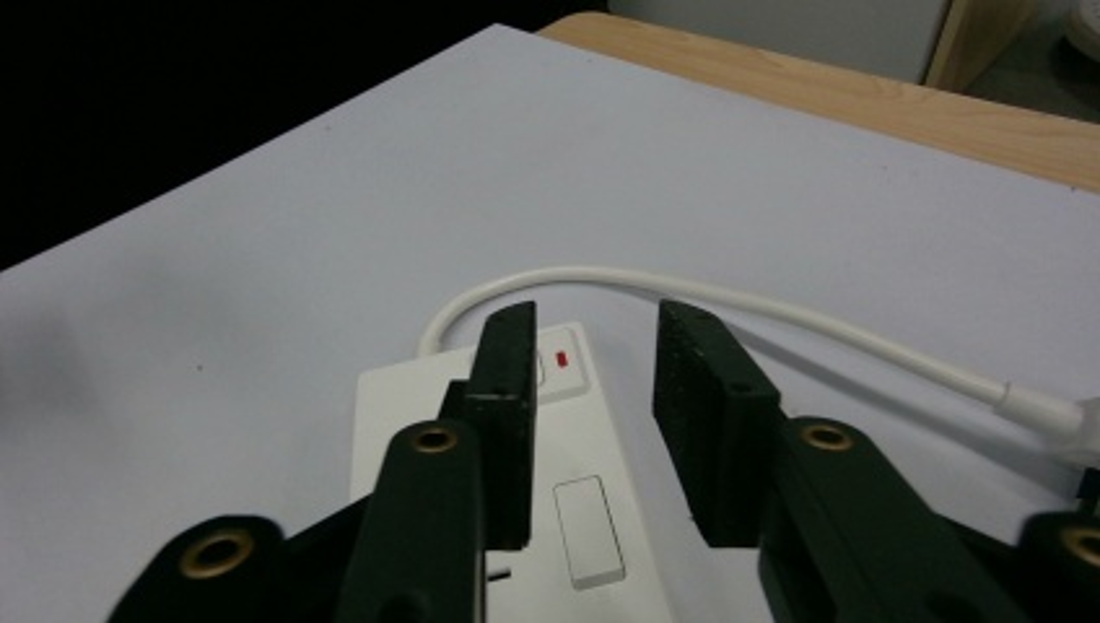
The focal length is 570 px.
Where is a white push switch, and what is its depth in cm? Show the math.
Location: (592, 554)
Endpoints: (579, 482), (599, 584)
Span in the image = √((599 − 579)² + (584 − 482)²) = 104 px
Physical span ≈ 2.7 cm
Distance = focal length × physical span ÷ span in the image = 570 × 2.7 ÷ 104 = 14.8 cm
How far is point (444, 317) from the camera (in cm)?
24.4
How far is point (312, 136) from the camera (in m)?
0.392
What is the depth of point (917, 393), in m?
0.191
